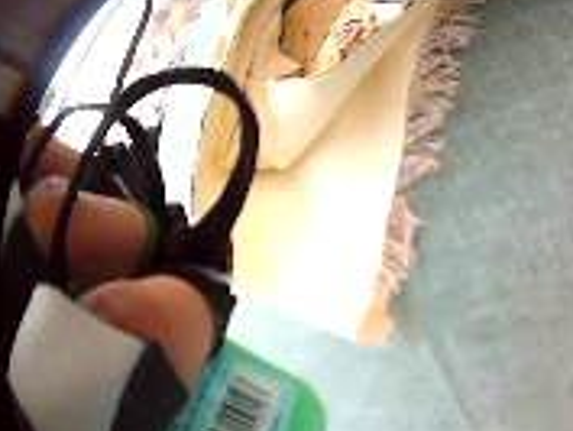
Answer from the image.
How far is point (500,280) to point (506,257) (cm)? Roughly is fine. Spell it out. one centimetre
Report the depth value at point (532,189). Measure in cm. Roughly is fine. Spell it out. seven centimetres
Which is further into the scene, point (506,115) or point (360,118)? point (360,118)
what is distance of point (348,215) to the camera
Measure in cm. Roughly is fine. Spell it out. thirteen centimetres
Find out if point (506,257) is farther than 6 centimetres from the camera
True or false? true
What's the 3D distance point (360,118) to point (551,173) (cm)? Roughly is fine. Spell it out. nine centimetres
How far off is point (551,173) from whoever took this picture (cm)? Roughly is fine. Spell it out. seven centimetres
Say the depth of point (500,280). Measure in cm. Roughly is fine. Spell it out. eight centimetres
